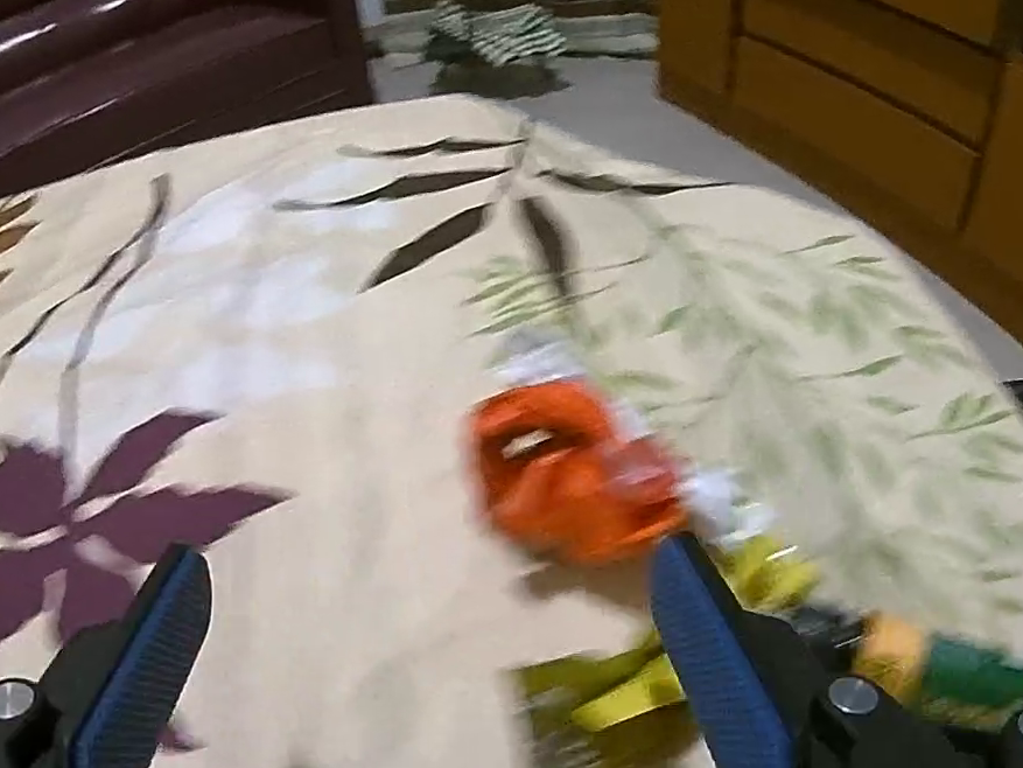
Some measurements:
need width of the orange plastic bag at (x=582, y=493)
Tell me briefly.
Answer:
Somewhere near 0.046 m.
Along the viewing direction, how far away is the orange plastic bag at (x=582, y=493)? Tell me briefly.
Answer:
Estimated at 0.163 m.
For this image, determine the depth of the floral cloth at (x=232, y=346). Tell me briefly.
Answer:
About 0.263 m.
